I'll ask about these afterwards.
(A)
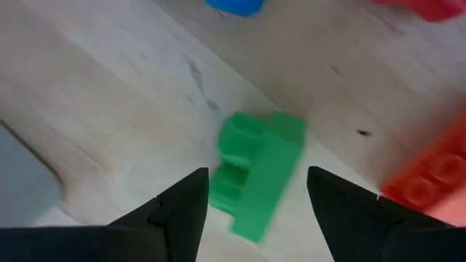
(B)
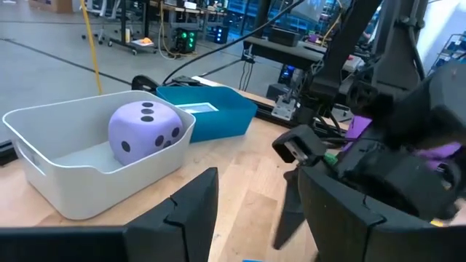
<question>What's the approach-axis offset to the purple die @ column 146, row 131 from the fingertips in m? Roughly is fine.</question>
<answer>0.20 meters</answer>
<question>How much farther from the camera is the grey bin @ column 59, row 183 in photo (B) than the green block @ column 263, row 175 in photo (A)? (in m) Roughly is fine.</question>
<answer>0.11 meters</answer>
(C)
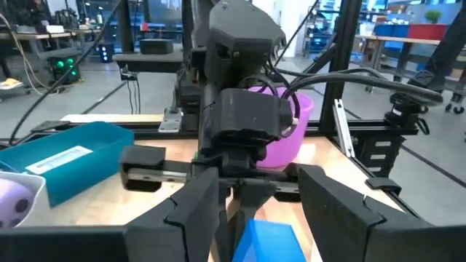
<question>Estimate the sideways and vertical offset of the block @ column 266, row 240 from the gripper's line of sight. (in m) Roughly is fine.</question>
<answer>right by 0.01 meters and down by 0.06 meters</answer>
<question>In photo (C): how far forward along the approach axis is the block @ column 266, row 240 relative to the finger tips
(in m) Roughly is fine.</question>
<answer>0.02 meters</answer>
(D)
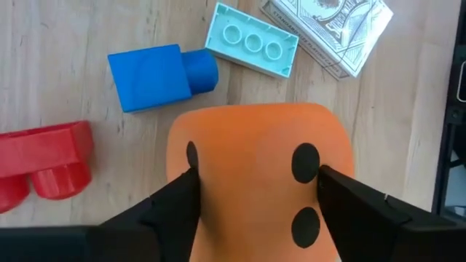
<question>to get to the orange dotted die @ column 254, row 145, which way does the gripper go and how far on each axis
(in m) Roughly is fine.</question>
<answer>left by 0.00 meters, up by 0.02 meters and back by 0.02 meters</answer>
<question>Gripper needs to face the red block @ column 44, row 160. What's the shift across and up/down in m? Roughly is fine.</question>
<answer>left by 0.10 meters and up by 0.00 meters</answer>
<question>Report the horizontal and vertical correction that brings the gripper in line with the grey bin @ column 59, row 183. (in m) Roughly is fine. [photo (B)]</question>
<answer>left by 0.18 meters and down by 0.07 meters</answer>
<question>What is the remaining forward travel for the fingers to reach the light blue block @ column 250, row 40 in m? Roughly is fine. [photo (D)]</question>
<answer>0.07 meters</answer>
